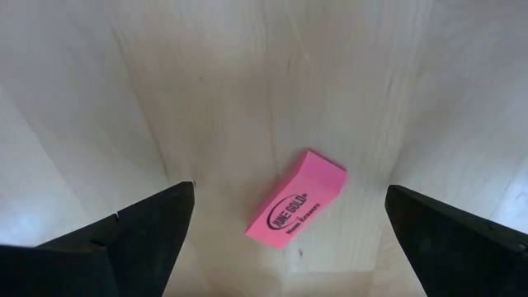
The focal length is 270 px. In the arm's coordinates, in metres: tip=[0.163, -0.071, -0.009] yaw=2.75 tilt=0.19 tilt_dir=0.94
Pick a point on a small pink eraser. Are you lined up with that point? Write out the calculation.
Small pink eraser: at (294, 209)
Spot straight below the gripper: (291, 197)
Gap right in the picture ≈ 0.001 m
Gap up in the picture ≈ -0.006 m
Picture right, in the arm's axes = (cos(yaw), sin(yaw)) = (cos(2.75), sin(2.75)) = (-0.924, 0.382)
Picture up, in the arm's axes = (-sin(yaw), cos(yaw)) = (-0.382, -0.924)
Move = gap right × picture right + gap up × picture up = 0.001 × (-0.924, 0.382) + (-0.006) × (-0.382, -0.924) = (0.001, 0.006) m
New position = tip + move = (0.163, -0.071) + (0.001, 0.006) = (0.164, -0.065) m
Distance to move = √(0.001² + 0.006²) = 0.006 m
Lined up (within 0.02 m)? 0.006 < 0.02, so yes
